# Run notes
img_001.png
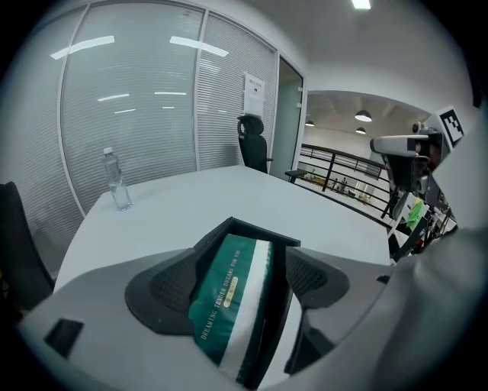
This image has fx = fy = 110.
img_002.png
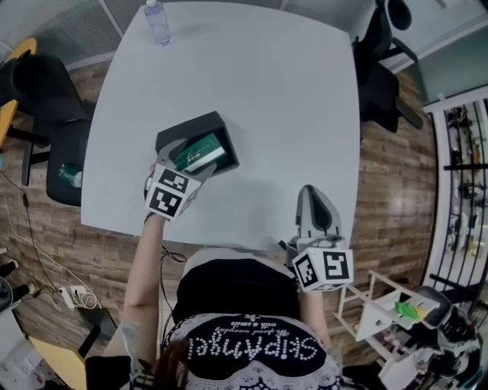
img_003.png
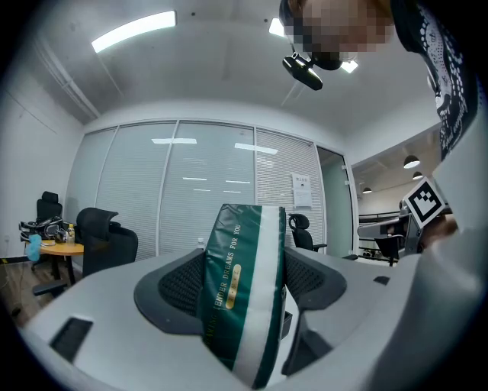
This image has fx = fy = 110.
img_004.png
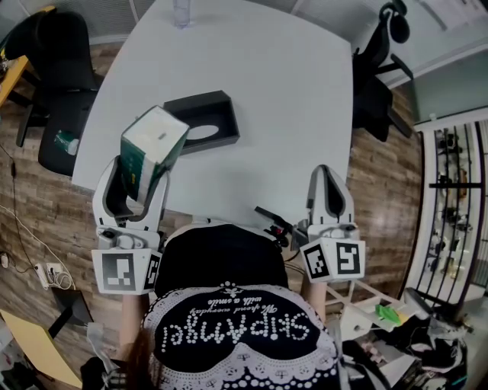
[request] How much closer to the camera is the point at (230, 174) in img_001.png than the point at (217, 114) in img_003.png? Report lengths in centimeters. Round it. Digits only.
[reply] 75
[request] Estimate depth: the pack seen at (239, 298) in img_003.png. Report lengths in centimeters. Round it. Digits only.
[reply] 6
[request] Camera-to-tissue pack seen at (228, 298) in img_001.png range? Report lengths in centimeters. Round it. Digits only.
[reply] 9
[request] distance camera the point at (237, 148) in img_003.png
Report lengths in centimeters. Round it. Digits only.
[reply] 141
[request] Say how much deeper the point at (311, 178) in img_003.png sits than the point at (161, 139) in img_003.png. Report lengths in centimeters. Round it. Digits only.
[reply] 33
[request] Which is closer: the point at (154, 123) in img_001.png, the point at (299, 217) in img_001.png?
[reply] point at (299, 217) in img_001.png
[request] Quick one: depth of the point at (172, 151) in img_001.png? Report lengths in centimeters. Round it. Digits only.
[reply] 82
